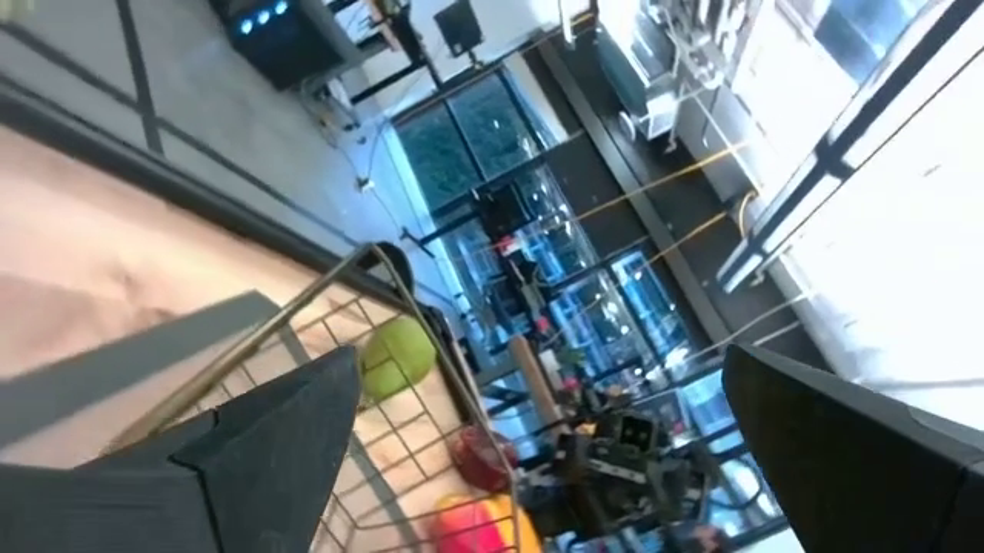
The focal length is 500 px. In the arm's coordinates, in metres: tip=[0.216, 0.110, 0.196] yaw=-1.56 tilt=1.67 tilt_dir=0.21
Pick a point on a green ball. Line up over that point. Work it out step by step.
Green ball: at (397, 358)
Spot straight below the gripper: below the picture
Error right in the picture ≈ 0.048 m
Error up in the picture ≈ 0.379 m
Picture right, in the arm's axes = (cos(yaw), sin(yaw)) = (cos(-1.56), sin(-1.56)) = (0.011, -1.000)
Picture up, in the arm's axes = (-sin(yaw), cos(yaw)) = (1.000, 0.011)
Move = error right × picture right + error up × picture up = 0.048 × (0.011, -1.000) + 0.379 × (1.000, 0.011) = (0.380, -0.044) m
Target = tip + move = (0.216, 0.110) + (0.380, -0.044) = (0.596, 0.066) m
Distance to move = √(0.380² + (-0.044)²) = 0.383 m
Lined up before the move (within 0.02 m)? 0.383 ≥ 0.02, so no
